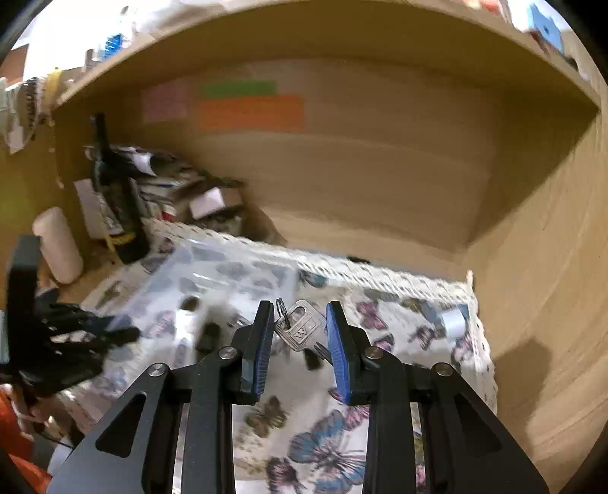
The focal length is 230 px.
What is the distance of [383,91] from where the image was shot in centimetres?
26.5

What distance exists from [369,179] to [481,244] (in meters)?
0.213

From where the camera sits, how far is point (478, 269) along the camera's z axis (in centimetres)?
28.6

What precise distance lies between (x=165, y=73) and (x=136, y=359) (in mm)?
505

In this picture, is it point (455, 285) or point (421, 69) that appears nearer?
point (421, 69)

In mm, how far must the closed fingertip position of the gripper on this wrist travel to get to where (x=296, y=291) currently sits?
211

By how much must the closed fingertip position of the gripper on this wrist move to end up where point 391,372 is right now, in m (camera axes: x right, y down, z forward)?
(0.031, 0.004, -0.062)

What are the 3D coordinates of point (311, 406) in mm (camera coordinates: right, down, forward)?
(14, 159, 204)

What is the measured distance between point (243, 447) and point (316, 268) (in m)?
0.272

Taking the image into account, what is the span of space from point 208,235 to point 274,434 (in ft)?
1.031

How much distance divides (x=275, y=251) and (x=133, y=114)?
0.491 m

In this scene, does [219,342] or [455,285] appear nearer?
[219,342]

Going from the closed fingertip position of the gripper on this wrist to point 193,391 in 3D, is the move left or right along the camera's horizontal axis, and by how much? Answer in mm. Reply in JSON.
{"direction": "left", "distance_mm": 33}

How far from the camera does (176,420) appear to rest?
53 millimetres

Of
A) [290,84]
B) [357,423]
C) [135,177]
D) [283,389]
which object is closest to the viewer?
[357,423]

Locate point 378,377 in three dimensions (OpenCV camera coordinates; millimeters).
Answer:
(27, 43, 68)

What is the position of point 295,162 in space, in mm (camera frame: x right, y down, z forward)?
(-4, -151, 374)

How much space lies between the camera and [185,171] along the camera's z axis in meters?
0.402

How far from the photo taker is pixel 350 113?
0.989ft

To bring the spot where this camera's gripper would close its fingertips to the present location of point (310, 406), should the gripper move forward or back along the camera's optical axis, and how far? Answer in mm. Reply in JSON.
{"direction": "forward", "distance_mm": 75}

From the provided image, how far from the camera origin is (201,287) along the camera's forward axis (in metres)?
0.331

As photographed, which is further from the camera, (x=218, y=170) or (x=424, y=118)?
(x=218, y=170)

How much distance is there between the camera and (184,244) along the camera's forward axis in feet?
1.258

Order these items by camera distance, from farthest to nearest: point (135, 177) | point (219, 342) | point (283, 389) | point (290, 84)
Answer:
point (135, 177) → point (290, 84) → point (219, 342) → point (283, 389)

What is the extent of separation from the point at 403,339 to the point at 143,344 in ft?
1.115

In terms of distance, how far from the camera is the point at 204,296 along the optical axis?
1.046 ft

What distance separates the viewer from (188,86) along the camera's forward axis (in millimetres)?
332
